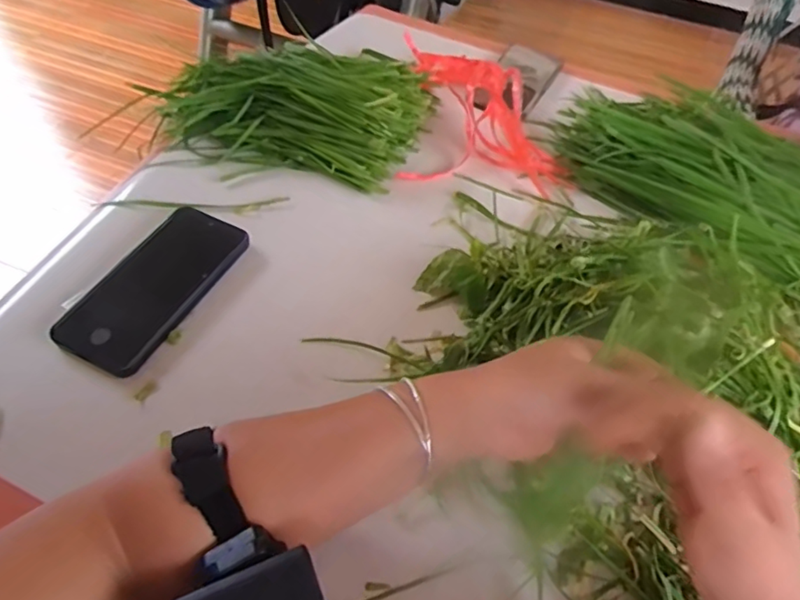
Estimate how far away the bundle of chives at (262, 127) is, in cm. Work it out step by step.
Edges: (131, 84), (417, 143)
Physical size across the line of sight ≈ 31.0 cm
Size in the image = √((417 - 131)² + (143 - 84)²) = 292 px
Focal length ≈ 550 px
Depth = focal length × physical size / size in the image = 550 × 31.0 / 292 = 58.4 cm
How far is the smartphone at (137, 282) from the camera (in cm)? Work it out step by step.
Edges: (82, 360), (222, 221)
Physical size across the line of sight ≈ 16.5 cm
Size in the image = √((222 - 82)² + (360 - 221)²) = 197 px
Depth = focal length × physical size / size in the image = 550 × 16.5 / 197 = 46.1 cm
